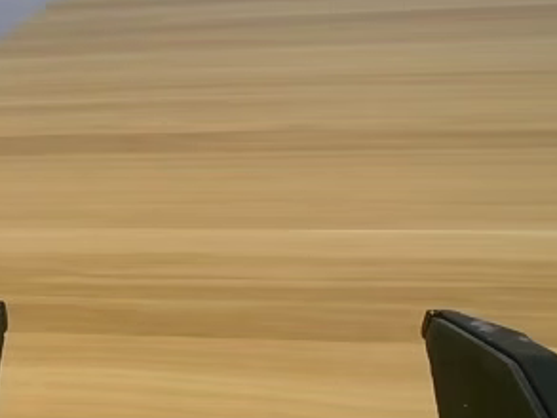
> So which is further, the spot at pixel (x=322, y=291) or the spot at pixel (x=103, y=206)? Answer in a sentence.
Measured from the camera, the farther of the spot at pixel (x=322, y=291) and the spot at pixel (x=103, y=206) is the spot at pixel (x=103, y=206).
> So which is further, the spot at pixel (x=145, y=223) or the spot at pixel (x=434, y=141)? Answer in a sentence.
Measured from the camera, the farther of the spot at pixel (x=145, y=223) and the spot at pixel (x=434, y=141) is the spot at pixel (x=434, y=141).
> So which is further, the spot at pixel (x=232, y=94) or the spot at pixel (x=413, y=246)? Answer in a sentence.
Measured from the camera, the farther of the spot at pixel (x=232, y=94) and the spot at pixel (x=413, y=246) is the spot at pixel (x=232, y=94).
